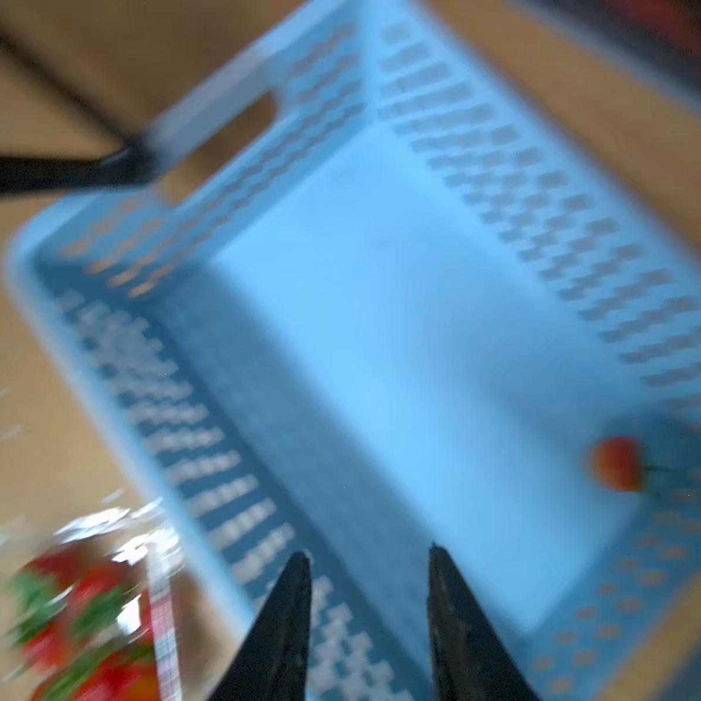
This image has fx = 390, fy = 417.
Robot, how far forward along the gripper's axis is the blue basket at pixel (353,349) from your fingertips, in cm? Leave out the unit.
15.1

